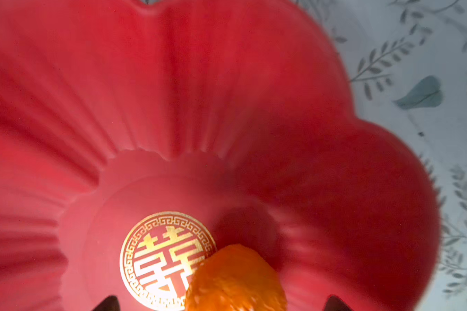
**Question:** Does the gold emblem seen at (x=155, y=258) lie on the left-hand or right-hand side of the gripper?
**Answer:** My answer: left.

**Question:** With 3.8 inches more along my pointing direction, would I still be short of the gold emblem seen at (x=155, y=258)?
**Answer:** Nope

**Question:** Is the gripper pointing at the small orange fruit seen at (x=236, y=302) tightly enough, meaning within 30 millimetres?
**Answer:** Yep

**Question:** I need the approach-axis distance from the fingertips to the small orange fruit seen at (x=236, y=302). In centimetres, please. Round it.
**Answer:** 1 centimetre ahead.

